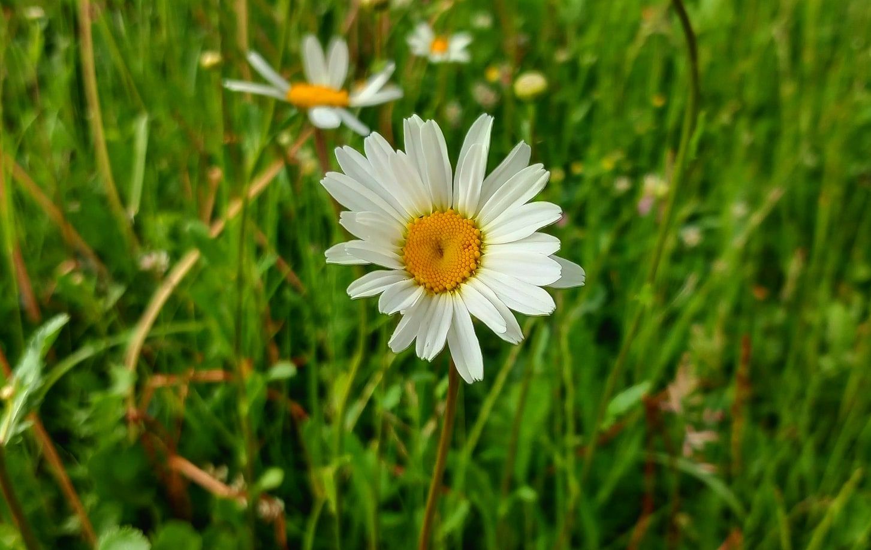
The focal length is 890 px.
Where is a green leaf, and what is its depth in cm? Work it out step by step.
Position in the image: (138, 165)
Endpoints: (132, 218), (144, 113)
Apparent span = √((144 - 132)² + (218 - 113)²) = 106 px
Actual span ≈ 3.2 cm
Distance = focal length × actual span / apparent span = 890 × 3.2 / 106 = 26.9 cm
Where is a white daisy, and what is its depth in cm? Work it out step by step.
Position in the image: (449, 238)
Endpoints: (347, 146), (522, 337)
Apparent span = √((522 - 347)² + (337 - 146)²) = 259 px
Actual span ≈ 4.5 cm
Distance = focal length × actual span / apparent span = 890 × 4.5 / 259 = 15.5 cm
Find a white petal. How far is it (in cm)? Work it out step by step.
Position in the image: (467, 149)
Endpoints: (461, 207), (484, 114)
Apparent span = √((484 - 461)² + (207 - 114)²) = 96 px
Actual span ≈ 1.7 cm
Distance = focal length × actual span / apparent span = 890 × 1.7 / 96 = 15.8 cm
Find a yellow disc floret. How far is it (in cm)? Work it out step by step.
Position in the image: (442, 250)
Endpoints: (422, 286), (461, 215)
Apparent span = √((461 - 422)² + (286 - 215)²) = 81 px
Actual span ≈ 1.4 cm
Distance = focal length × actual span / apparent span = 890 × 1.4 / 81 = 15.4 cm
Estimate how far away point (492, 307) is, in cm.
14.8
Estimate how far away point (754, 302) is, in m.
0.32
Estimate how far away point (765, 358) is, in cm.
29.7
